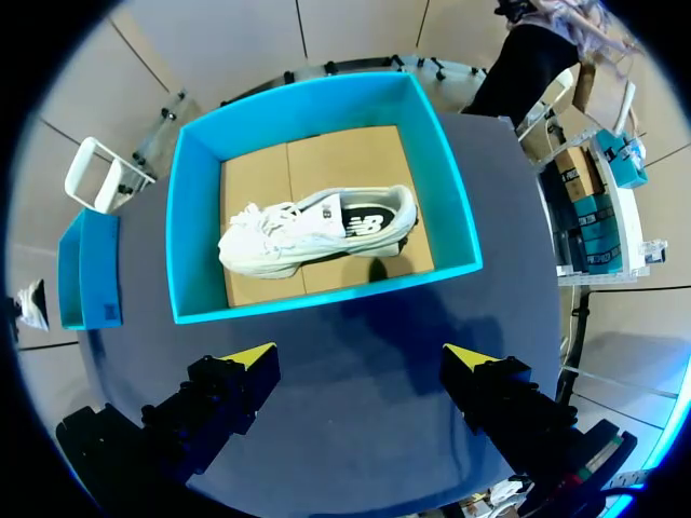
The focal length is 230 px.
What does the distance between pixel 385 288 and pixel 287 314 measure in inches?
7.91

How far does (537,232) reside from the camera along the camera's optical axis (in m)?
0.377

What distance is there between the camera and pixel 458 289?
1.182 ft

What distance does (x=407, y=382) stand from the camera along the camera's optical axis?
346 mm

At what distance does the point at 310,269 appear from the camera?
35.5 centimetres

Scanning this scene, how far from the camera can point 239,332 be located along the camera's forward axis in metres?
0.343

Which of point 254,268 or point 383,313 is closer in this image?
point 254,268

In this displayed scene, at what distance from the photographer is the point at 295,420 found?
33.4 centimetres

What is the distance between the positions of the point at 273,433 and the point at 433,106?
1853mm

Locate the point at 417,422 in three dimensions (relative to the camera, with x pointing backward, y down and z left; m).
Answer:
(-0.340, 0.292, -0.105)

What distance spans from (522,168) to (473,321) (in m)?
0.361

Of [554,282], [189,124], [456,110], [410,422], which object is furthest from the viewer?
[456,110]

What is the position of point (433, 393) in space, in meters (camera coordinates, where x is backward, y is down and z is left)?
(-0.346, 0.229, -0.130)

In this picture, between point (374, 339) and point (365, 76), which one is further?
point (374, 339)

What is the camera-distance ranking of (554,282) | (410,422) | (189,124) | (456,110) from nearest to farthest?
(189,124) < (410,422) < (554,282) < (456,110)

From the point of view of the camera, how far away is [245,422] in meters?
0.066

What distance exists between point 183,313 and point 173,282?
4.2cm

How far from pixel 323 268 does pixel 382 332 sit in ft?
0.460

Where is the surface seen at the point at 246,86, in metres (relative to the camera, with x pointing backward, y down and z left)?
(-1.063, -1.239, 0.792)

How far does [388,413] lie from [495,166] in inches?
20.72

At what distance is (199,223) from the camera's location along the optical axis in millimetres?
285

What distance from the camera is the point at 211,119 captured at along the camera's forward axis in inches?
9.33

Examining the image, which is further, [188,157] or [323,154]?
[323,154]
